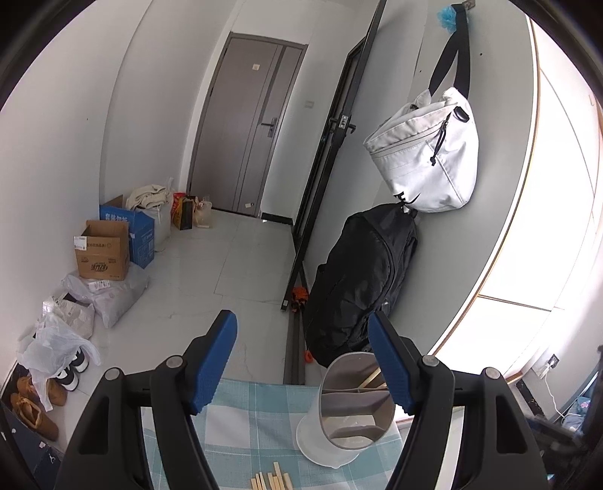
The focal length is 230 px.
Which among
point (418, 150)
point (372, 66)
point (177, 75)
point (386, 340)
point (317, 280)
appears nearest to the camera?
point (386, 340)

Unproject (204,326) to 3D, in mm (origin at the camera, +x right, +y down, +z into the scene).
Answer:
(-443, 316, 967)

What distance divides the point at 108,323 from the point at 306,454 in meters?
0.923

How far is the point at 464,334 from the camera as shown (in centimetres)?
40.0

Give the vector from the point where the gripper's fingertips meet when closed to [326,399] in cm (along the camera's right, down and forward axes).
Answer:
(3.2, 14.3, 12.1)

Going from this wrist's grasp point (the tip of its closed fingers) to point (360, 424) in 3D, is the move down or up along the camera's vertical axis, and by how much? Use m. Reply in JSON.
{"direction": "down", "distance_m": 0.211}

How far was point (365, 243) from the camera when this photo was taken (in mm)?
514

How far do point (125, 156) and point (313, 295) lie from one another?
1.354 m

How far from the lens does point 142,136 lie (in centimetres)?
111.9

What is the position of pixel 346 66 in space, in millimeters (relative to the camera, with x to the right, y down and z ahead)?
(421, -1755, 1575)

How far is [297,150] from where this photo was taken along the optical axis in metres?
2.196

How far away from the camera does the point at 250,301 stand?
48.37 inches

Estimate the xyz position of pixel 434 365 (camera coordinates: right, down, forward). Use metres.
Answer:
(0.050, 0.040, 0.069)

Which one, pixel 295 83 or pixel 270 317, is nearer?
pixel 270 317

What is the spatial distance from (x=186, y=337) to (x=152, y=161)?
4.434 feet

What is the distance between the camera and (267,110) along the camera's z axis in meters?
1.982

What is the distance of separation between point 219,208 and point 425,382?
2608 mm

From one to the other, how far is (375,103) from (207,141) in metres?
1.845

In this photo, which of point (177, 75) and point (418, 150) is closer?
point (418, 150)

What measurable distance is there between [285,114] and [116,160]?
5.471 feet

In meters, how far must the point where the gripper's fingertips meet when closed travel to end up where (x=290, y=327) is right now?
1.043

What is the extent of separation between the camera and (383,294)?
0.478 metres

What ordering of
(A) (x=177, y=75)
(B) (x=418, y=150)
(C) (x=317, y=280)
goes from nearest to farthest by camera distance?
(B) (x=418, y=150) → (C) (x=317, y=280) → (A) (x=177, y=75)

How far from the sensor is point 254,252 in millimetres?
1756

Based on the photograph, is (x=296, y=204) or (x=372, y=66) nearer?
(x=372, y=66)

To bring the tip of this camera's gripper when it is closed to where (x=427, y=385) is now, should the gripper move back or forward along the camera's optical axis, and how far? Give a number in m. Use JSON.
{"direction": "back", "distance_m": 0.069}

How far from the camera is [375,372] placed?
0.281 metres
